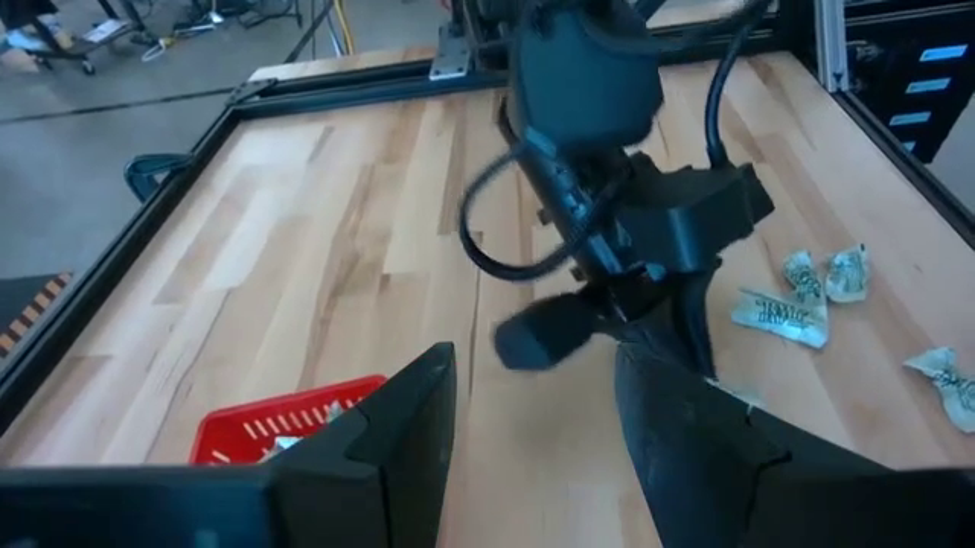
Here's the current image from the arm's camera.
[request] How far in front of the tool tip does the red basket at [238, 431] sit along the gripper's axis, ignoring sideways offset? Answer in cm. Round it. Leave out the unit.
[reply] 15
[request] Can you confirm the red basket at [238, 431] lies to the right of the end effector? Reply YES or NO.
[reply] NO
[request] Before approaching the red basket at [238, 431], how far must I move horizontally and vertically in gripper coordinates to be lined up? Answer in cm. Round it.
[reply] 16 left / 13 down
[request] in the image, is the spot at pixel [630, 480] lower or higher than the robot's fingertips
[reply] lower
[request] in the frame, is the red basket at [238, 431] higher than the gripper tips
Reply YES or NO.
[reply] NO
